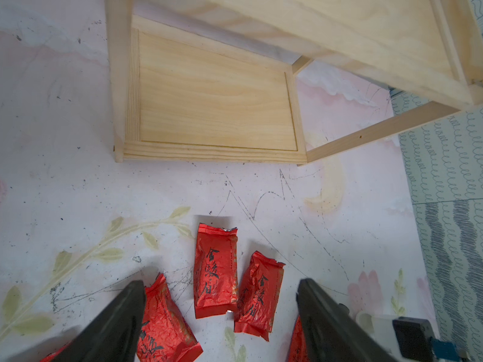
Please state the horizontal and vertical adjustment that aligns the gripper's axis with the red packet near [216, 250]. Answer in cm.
1 cm to the left, 10 cm down
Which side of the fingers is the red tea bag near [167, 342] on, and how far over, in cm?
5 cm to the left
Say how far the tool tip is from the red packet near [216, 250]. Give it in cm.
around 16 cm
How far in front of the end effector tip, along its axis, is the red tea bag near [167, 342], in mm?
around 51 mm
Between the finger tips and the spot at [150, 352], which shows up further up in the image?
the finger tips
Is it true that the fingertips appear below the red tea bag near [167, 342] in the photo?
no
